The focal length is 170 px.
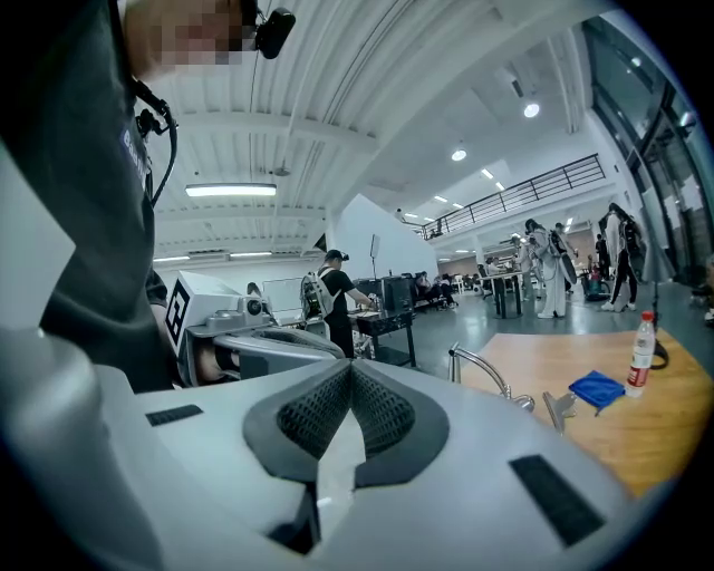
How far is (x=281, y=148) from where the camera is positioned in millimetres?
1597

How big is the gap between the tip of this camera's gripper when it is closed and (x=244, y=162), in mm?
2561

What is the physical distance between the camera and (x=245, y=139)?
1.32 metres

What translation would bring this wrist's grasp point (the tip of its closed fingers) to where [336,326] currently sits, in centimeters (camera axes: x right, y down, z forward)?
(-18.8, 40.6, 157.7)

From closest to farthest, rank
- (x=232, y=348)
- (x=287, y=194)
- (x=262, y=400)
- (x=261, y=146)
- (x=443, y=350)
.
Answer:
(x=262, y=400) < (x=232, y=348) < (x=261, y=146) < (x=443, y=350) < (x=287, y=194)

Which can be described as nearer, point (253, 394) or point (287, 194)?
point (253, 394)

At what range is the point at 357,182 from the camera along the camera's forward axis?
2.19m

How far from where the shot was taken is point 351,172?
214.8cm

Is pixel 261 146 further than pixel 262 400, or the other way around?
pixel 261 146

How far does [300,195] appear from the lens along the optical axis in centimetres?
262.8

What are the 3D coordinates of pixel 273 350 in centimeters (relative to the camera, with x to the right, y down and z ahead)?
(-5.5, 4.7, 10.2)

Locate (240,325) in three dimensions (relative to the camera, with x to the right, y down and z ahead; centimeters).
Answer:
(-11.6, 4.4, 14.8)

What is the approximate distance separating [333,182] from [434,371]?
294.5 cm

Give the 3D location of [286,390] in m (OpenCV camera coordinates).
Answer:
(-0.030, 0.048, 0.063)

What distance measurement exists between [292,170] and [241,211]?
1.31m

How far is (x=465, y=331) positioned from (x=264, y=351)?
9.717 ft

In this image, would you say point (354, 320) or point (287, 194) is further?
point (287, 194)

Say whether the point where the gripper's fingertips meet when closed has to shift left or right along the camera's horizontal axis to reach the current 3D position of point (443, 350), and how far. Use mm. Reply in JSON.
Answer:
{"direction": "right", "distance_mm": 1161}

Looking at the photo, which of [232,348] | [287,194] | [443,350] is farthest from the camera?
[287,194]

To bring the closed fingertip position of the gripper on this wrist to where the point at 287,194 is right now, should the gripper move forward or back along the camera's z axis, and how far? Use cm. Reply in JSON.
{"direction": "forward", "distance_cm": 240.4}

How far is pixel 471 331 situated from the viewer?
2.27m

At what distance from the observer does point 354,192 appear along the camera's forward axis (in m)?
2.42

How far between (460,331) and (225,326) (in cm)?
299.1

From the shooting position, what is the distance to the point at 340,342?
1.69m

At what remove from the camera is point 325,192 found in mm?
2678

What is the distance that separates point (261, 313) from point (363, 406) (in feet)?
0.49

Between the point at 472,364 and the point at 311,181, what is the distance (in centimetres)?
281.6
